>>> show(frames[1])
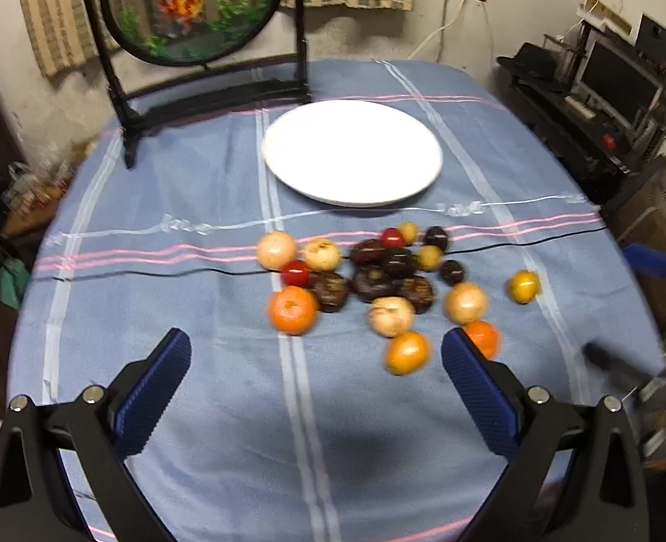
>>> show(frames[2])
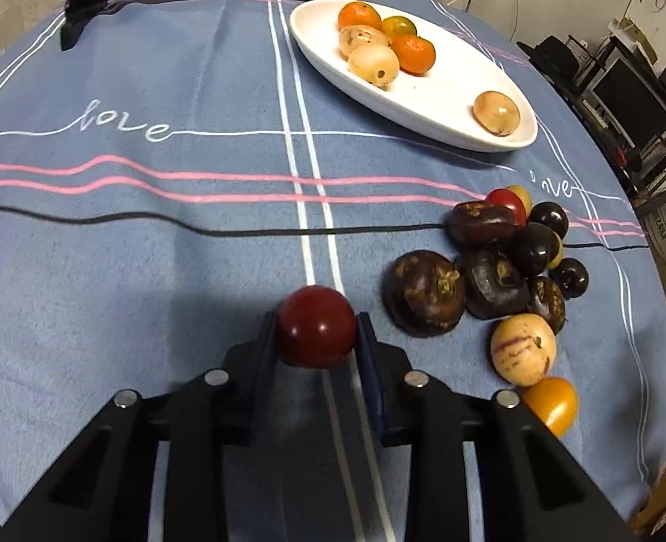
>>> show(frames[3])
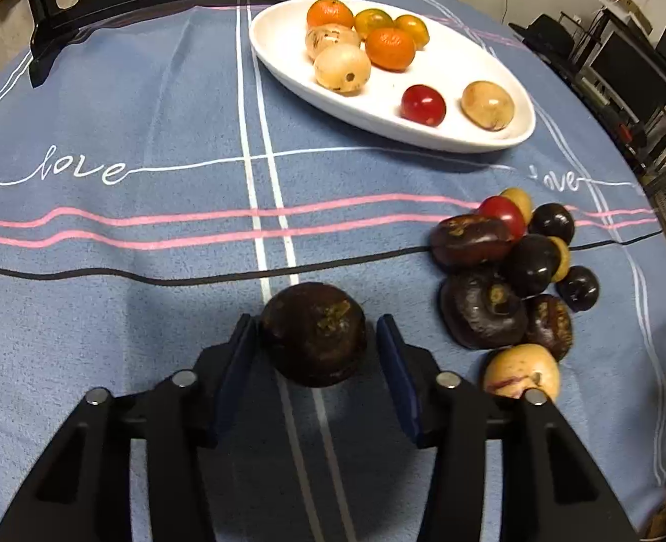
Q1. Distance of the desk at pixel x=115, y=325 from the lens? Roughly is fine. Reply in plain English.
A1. From the viewpoint of this photo, the desk at pixel x=115, y=325 is 106 millimeters away.

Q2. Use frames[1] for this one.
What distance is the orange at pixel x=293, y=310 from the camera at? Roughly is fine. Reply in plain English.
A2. From the lens, the orange at pixel x=293, y=310 is about 280 millimeters away.

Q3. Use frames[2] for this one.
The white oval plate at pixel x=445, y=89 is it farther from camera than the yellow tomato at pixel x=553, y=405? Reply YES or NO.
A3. YES

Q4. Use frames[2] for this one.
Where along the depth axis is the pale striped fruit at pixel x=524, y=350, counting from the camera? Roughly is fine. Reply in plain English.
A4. The camera is separated from the pale striped fruit at pixel x=524, y=350 by 129 millimeters.

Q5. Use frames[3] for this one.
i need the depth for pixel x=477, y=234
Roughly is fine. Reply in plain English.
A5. The distance between the lens and pixel x=477, y=234 is 131 millimeters.

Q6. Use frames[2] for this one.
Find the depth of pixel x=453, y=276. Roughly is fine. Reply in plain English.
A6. The range from the camera to pixel x=453, y=276 is 144 millimeters.

